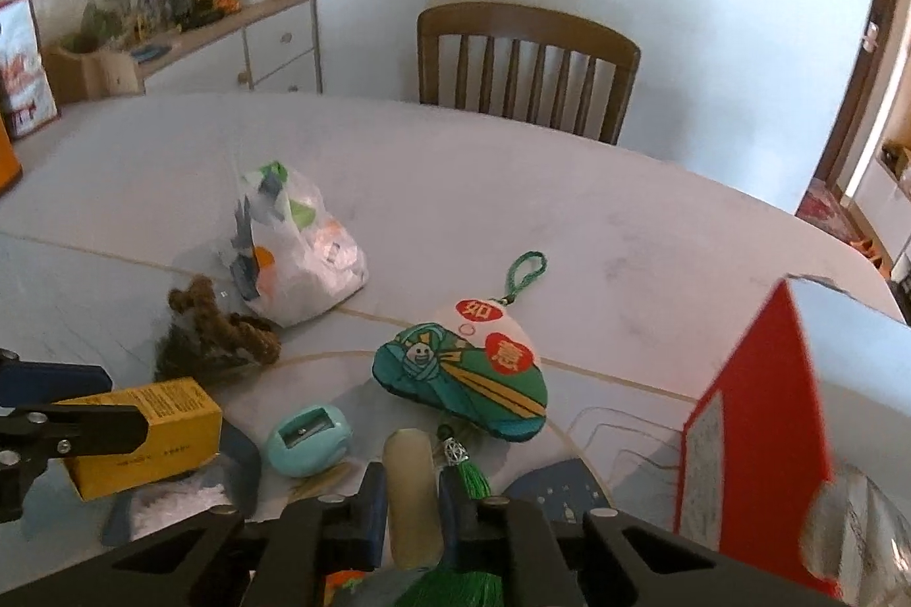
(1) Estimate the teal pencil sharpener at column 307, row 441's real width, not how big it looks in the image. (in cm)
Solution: It's about 4.1 centimeters across.
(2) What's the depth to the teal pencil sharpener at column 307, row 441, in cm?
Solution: It's roughly 20.9 centimeters from the lens.
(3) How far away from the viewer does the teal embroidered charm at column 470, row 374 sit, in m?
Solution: The depth is 0.214 meters.
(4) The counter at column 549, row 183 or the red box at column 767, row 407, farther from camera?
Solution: That's the counter.
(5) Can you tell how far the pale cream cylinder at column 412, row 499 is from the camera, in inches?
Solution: About 5.1 inches from the camera.
